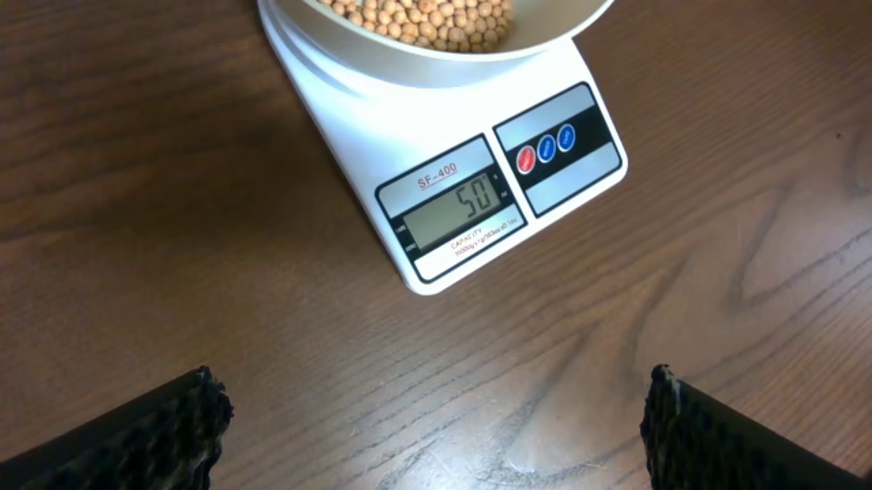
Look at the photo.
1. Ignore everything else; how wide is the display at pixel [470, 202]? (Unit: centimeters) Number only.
2
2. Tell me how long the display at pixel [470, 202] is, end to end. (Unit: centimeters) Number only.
5
